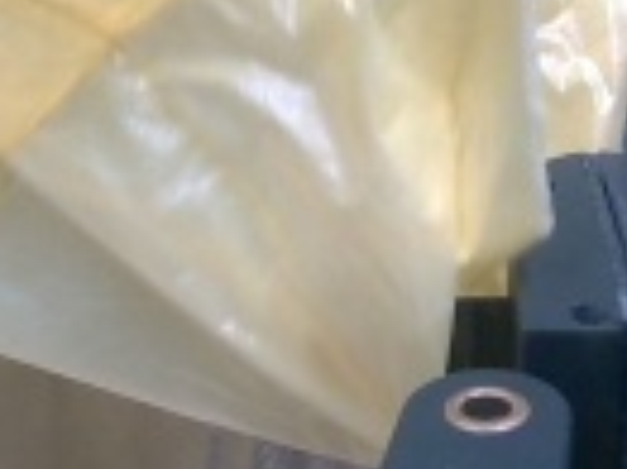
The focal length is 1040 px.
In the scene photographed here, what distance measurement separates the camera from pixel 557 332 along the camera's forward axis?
0.079m

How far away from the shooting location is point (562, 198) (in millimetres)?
107

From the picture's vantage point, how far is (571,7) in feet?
0.453

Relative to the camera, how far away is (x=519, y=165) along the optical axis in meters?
0.095

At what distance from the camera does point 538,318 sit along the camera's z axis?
3.21 inches

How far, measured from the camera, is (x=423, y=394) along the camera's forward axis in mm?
74
